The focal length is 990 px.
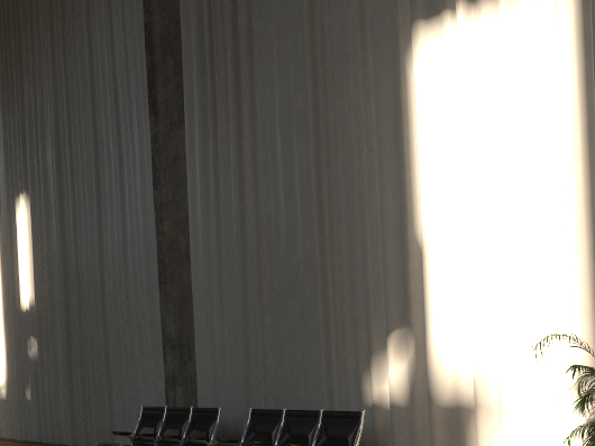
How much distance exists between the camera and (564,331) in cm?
825

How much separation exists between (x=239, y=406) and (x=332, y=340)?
202 cm

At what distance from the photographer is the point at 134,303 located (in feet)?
45.7

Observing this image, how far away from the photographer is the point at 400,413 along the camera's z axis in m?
9.65

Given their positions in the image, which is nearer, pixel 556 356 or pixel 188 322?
pixel 556 356

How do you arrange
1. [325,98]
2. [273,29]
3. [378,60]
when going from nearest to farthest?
[378,60]
[325,98]
[273,29]

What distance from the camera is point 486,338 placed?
8.88 metres

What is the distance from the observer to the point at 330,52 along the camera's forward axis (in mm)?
10720

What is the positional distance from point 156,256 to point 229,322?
2.06 m

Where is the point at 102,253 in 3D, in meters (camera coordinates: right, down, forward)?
(-2.93, 0.45, 14.78)

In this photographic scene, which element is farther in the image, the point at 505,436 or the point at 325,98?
the point at 325,98

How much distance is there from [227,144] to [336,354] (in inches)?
127

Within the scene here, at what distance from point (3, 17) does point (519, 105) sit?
11.8 m

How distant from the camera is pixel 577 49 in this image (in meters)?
8.38

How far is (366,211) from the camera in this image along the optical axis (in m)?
10.1

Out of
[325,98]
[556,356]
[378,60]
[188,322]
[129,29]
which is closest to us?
[556,356]

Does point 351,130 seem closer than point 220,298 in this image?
Yes

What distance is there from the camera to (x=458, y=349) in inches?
358

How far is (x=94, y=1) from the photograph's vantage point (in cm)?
1513

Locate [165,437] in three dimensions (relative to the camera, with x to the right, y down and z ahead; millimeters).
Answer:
(-1506, 2440, 11031)

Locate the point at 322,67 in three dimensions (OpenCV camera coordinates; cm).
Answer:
(25, -161, 1082)

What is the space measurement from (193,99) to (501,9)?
16.4ft

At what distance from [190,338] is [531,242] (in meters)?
5.84
